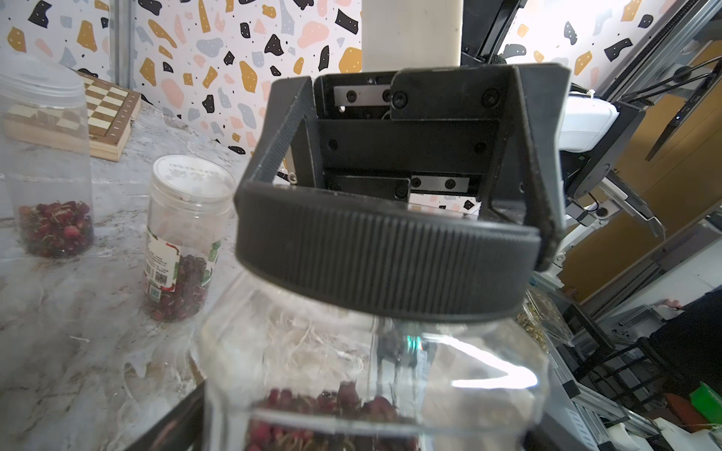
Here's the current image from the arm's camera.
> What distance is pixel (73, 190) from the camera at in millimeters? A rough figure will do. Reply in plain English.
Looking through the camera, pixel (73, 190) is about 246 mm away.
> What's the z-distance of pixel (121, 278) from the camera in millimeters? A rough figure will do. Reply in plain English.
Pixel (121, 278) has a depth from the camera of 296 mm.
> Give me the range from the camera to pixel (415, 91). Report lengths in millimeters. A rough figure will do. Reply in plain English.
The range from the camera to pixel (415, 91) is 119 mm.
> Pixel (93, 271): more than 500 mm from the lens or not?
No.
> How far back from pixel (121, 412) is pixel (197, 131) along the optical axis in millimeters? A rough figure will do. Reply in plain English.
Seen from the camera, pixel (197, 131) lies further off than pixel (121, 412) by about 383 mm.
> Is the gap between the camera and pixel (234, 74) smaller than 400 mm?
No.
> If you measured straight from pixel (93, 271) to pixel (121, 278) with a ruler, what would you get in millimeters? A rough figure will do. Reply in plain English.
Pixel (121, 278) lies at a distance from pixel (93, 271) of about 26 mm.
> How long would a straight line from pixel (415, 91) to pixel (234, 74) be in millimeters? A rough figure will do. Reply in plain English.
The direct distance between pixel (415, 91) and pixel (234, 74) works out to 646 mm.
